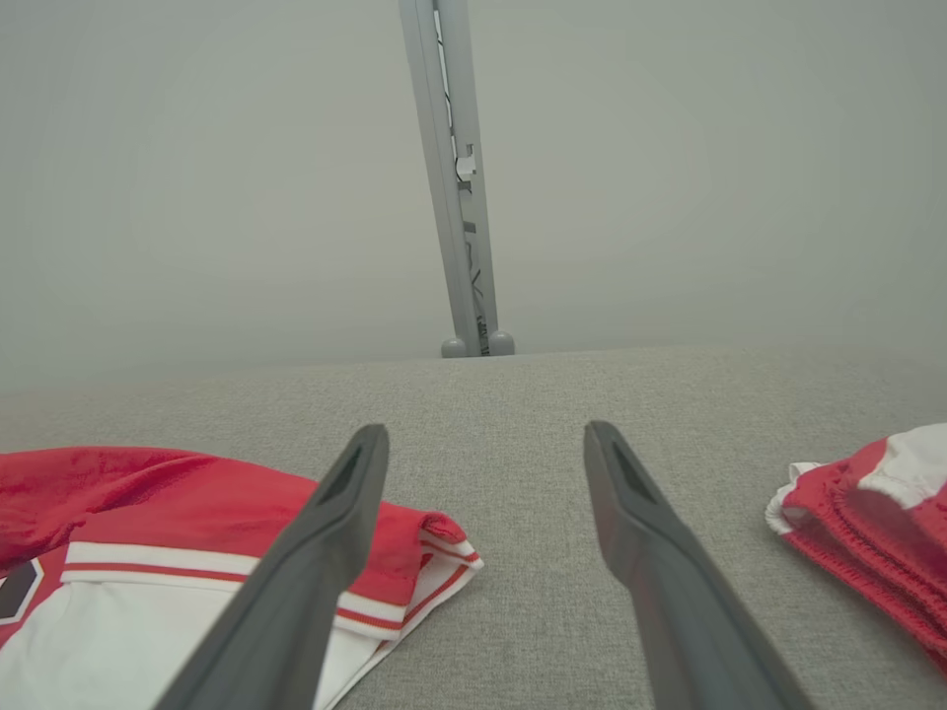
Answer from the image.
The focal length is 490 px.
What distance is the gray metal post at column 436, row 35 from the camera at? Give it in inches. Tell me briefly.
Approximately 21.4 inches.

